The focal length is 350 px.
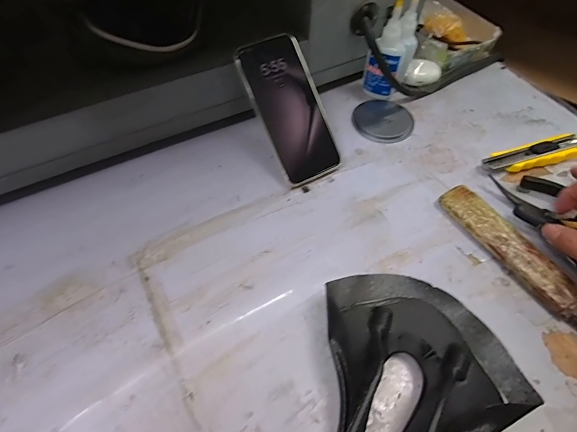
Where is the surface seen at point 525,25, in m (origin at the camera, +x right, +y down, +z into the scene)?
(0.630, -0.505, 0.923)

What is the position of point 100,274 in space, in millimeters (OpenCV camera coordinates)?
(-187, 58, 347)

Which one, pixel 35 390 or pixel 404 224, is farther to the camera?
pixel 404 224

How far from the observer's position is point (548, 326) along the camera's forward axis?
319mm

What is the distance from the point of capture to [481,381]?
26.8 centimetres

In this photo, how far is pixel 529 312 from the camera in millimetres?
327

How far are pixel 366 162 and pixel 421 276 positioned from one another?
158 mm

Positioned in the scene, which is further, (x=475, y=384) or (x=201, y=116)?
(x=201, y=116)

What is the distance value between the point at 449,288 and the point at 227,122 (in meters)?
0.324

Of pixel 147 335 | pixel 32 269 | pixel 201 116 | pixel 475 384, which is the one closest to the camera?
pixel 475 384

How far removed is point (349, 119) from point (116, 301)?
0.357m

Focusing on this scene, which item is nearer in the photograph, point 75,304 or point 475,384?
point 475,384

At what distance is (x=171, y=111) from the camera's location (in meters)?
0.418

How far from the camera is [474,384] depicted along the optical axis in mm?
267

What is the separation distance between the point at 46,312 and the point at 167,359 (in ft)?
0.419

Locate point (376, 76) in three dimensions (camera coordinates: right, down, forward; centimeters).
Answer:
(12.1, -19.2, 47.7)

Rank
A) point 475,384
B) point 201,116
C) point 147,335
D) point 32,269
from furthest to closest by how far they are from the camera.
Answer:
1. point 201,116
2. point 32,269
3. point 147,335
4. point 475,384

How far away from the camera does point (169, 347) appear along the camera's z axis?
0.309m

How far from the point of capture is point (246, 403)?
28.4cm

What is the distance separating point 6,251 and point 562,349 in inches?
21.28

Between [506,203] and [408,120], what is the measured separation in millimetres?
163

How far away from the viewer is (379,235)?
0.374m

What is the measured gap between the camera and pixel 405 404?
284 mm
